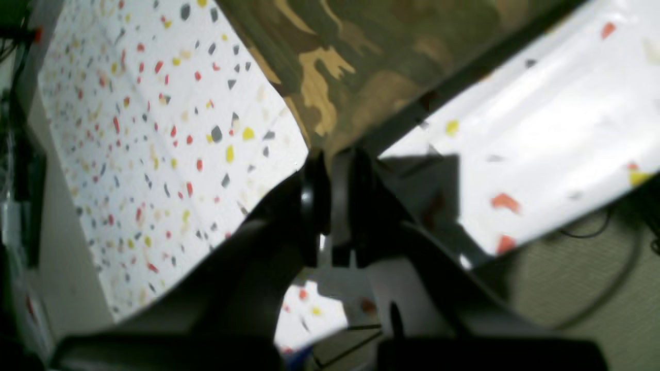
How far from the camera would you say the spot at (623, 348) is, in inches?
From the lens, the spot at (623, 348) is about 24.0 in away.
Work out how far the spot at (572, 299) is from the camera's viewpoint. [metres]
The spot at (572, 299) is at a depth of 0.658 m.
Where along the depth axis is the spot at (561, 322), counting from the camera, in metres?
The distance between the lens and the spot at (561, 322) is 0.671 m.
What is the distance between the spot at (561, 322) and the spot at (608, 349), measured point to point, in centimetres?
Taking depth into account, the spot at (561, 322) and the spot at (608, 349) are 9.7 cm apart.
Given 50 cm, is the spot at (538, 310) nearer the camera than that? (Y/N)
N.
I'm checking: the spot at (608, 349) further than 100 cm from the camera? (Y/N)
N.
